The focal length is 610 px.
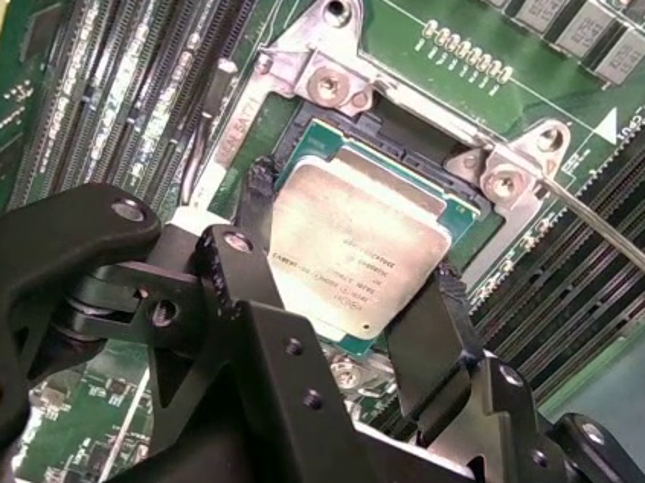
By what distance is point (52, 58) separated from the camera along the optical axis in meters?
0.13

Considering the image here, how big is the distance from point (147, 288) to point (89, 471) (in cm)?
13.7

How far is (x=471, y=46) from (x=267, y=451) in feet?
0.32

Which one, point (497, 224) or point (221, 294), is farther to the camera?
point (497, 224)

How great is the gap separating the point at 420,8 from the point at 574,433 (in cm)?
8.8

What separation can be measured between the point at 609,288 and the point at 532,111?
0.06 metres

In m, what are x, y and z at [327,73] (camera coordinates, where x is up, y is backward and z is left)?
(0.034, -0.127, -0.001)

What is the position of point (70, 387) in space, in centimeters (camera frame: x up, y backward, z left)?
(-4.6, -18.3, 7.9)

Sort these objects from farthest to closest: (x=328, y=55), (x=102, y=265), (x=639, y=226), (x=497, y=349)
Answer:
(x=497, y=349) → (x=639, y=226) → (x=328, y=55) → (x=102, y=265)

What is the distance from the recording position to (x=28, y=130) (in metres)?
0.13

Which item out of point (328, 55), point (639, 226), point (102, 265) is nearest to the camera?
point (102, 265)

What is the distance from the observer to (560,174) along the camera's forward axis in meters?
0.14

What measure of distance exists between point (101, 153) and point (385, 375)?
3.90 inches

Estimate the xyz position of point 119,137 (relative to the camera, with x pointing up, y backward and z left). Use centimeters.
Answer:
(2.4, -13.8, 4.6)

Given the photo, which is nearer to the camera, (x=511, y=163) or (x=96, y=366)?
(x=511, y=163)

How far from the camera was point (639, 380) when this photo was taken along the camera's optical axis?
0.17 metres

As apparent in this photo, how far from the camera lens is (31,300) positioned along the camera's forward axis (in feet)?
0.27

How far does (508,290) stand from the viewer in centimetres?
16.1

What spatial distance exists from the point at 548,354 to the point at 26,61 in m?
0.15

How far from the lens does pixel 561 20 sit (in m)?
0.13

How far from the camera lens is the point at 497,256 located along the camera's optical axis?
15.6cm

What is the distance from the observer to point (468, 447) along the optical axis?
10.1 centimetres

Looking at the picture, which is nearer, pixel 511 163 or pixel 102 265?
pixel 102 265
